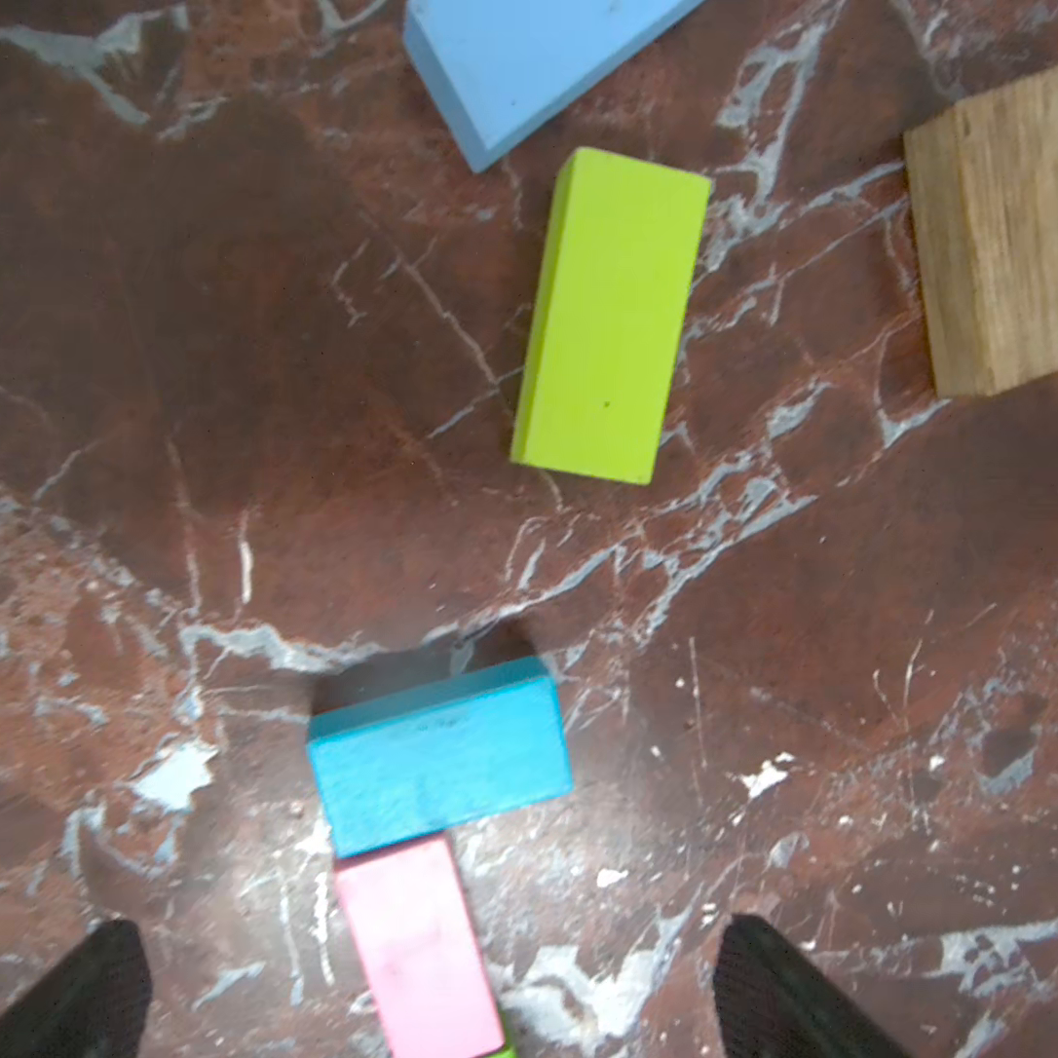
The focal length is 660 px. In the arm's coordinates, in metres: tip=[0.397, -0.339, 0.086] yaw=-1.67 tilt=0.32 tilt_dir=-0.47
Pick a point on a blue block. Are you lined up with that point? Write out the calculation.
Blue block: at (451, 752)
Spot straight below the gripper: (401, 765)
Offset right in the image ≈ 0.012 m
Offset up in the image ≈ 0.002 m
Image right, in the arm's axes = (cos(yaw), sin(yaw)) = (cos(-1.67), sin(-1.67)) = (-0.099, -0.995)
Image up, in the arm's axes = (-sin(yaw), cos(yaw)) = (0.995, -0.099)
Move = offset right × image right + offset up × image up = 0.012 × (-0.099, -0.995) + 0.002 × (0.995, -0.099) = (0.001, -0.012) m
New position = tip + move = (0.397, -0.339) + (0.001, -0.012) = (0.398, -0.351) m
Distance to move = √(0.001² + (-0.012)²) = 0.012 m
Lined up (within 0.02 m)? 0.012 < 0.02, so yes
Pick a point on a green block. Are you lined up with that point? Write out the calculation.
Green block: at (626, 208)
Spot straight below the gripper: (401, 765)
Offset right in the image ≈ 0.048 m
Offset up in the image ≈ 0.114 m
Image right, in the arm's axes = (cos(yaw), sin(yaw)) = (cos(-1.67), sin(-1.67)) = (-0.099, -0.995)
Image up, in the arm's axes = (-sin(yaw), cos(yaw)) = (0.995, -0.099)
Move = offset right × image right + offset up × image up = 0.048 × (-0.099, -0.995) + 0.114 × (0.995, -0.099) = (0.109, -0.059) m
New position = tip + move = (0.397, -0.339) + (0.109, -0.059) = (0.506, -0.398) m
Distance to move = √(0.109² + (-0.059)²) = 0.124 m
Lined up (within 0.02 m)? 0.124 ≥ 0.02, so no
